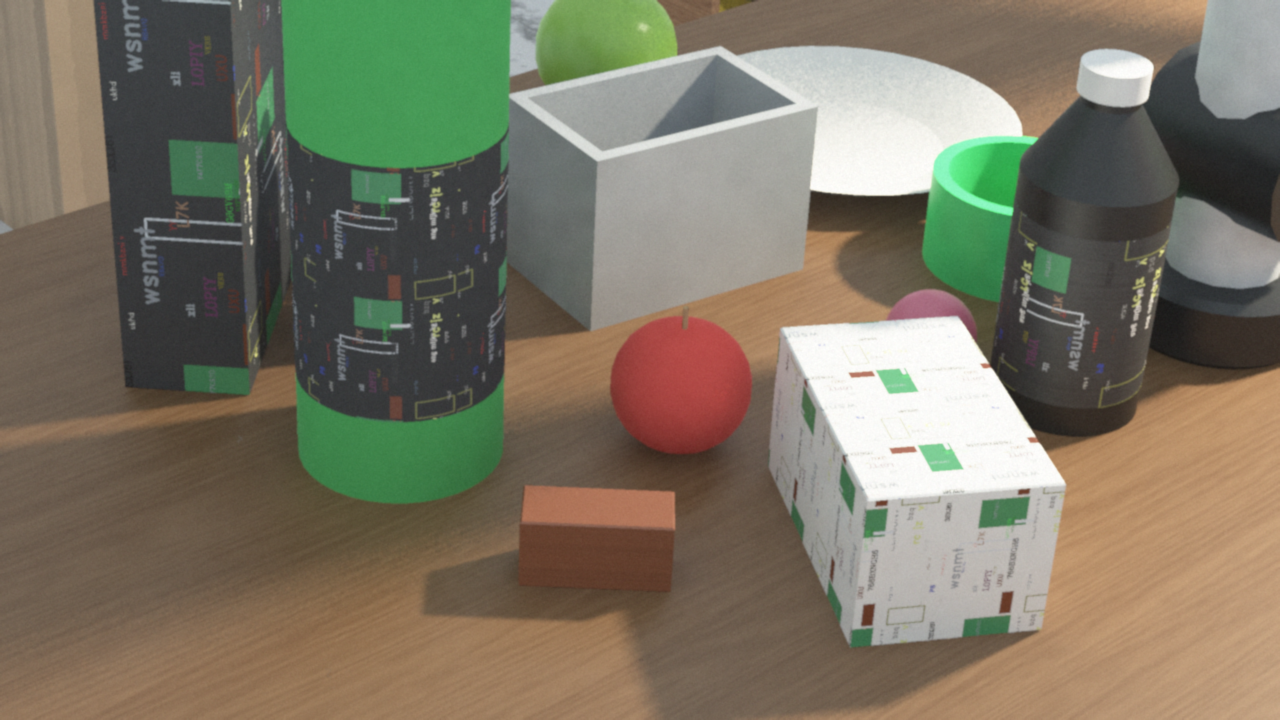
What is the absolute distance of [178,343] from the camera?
1.003 meters

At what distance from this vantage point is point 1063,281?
0.981 metres

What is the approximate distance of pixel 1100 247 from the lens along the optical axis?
38.13 inches

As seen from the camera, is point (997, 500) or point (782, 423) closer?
point (997, 500)

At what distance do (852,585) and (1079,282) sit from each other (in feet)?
0.633

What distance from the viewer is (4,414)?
99.4 cm

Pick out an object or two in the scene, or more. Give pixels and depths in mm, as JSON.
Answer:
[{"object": "bin", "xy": [658, 191], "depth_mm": 1061}, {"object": "bottle", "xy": [1086, 256], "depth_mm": 972}]

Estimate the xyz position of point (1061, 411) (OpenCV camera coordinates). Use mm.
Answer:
(186, 23, 1012)

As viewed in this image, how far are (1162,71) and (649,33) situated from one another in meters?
0.303

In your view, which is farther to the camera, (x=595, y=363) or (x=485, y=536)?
(x=595, y=363)

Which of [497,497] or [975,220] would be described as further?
[975,220]

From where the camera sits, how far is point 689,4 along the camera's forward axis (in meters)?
2.812

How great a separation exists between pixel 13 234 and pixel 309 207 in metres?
0.300

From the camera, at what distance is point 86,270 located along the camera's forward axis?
3.628ft

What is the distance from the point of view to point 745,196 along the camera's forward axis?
109.4cm

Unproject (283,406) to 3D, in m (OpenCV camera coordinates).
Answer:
(-0.157, 0.021, 1.010)

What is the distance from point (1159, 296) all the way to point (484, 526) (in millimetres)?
347

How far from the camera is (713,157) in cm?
107.1
